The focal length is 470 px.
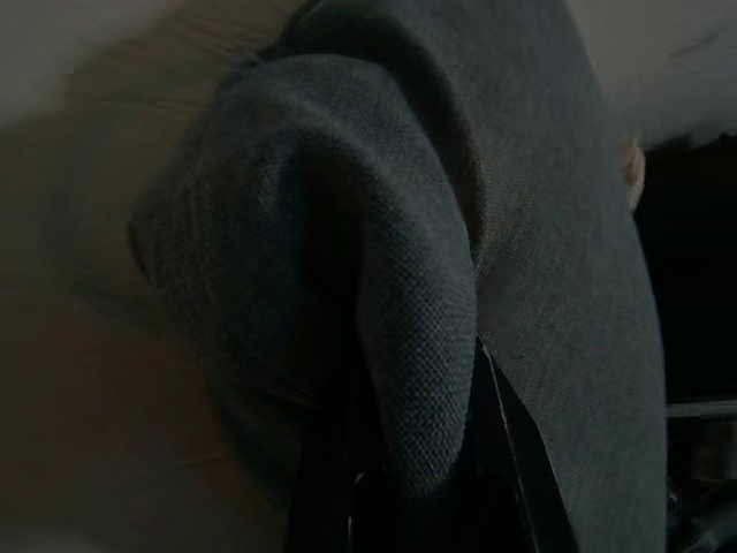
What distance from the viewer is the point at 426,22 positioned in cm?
11.3

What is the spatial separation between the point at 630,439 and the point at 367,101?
0.127m

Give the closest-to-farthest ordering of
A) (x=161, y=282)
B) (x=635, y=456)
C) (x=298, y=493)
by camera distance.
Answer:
(x=298, y=493) → (x=161, y=282) → (x=635, y=456)

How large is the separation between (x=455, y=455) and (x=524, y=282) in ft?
0.209

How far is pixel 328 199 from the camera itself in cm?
7.4

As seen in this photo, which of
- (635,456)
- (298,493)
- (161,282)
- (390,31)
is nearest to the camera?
(298,493)

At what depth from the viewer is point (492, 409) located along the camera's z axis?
7.2 cm

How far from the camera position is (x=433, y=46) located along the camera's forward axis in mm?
110

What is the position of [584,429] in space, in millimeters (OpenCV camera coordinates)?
(57, 42, 128)

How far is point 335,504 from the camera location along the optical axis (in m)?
0.060

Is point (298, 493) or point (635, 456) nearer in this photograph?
point (298, 493)

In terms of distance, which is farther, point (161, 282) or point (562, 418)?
point (562, 418)

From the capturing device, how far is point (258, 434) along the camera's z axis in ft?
0.342

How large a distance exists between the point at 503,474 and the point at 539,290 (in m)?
0.069

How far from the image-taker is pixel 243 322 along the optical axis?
8.0 centimetres

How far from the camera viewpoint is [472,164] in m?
0.105

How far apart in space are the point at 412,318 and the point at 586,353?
0.282 ft

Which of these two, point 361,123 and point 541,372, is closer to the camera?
point 361,123

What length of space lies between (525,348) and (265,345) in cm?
6.7

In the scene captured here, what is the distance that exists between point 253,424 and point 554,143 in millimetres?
117

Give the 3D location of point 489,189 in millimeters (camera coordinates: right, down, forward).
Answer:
(27, -20, 110)

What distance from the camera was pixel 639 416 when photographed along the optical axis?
0.145m

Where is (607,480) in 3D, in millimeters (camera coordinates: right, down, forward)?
(66, 58, 132)
